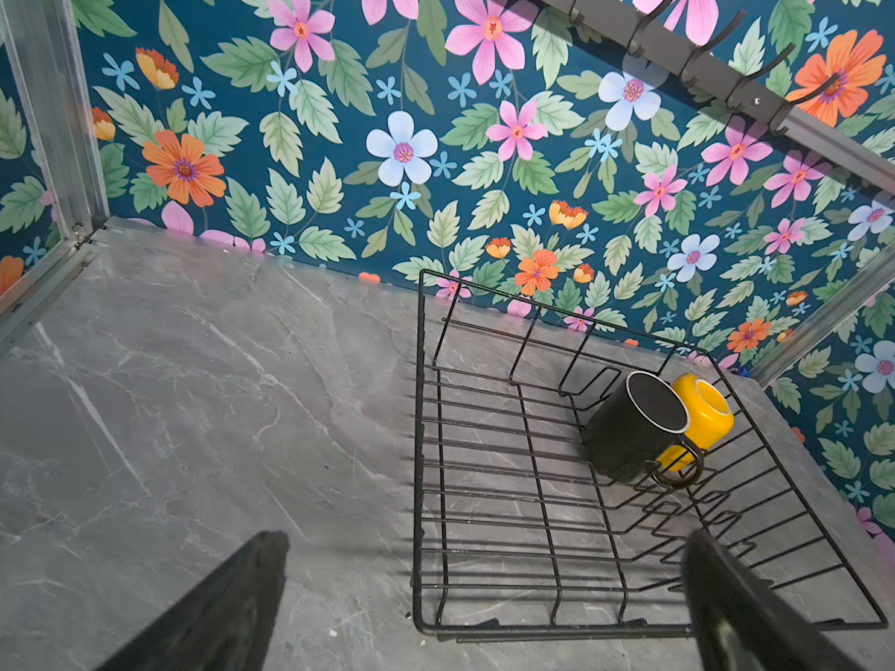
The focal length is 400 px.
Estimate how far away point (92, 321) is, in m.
0.40
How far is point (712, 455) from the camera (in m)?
0.63
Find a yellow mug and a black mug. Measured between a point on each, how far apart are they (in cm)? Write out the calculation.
Yellow mug: pixel (711, 419), depth ≈ 47.3 cm
Black mug: pixel (638, 423), depth ≈ 42.9 cm
Difference across the image ≈ 10.2 cm
Depth difference = 47.3 - 42.9 = 4.4 cm
Straight-line distance = √(difference across the image² + depth difference²) = √(10.2² + 4.4²) = 11.1 cm
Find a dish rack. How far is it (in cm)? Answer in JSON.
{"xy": [546, 547], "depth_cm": 41.4}
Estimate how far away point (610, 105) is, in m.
0.52
